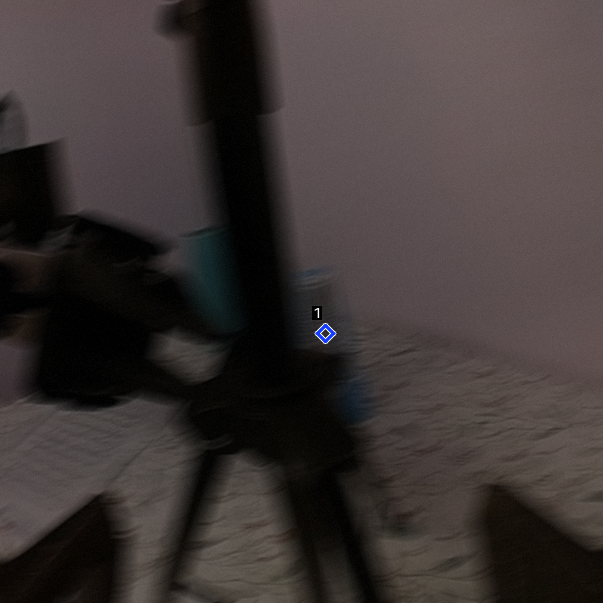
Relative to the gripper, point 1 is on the right.
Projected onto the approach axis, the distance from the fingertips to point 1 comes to 0.39 metres.
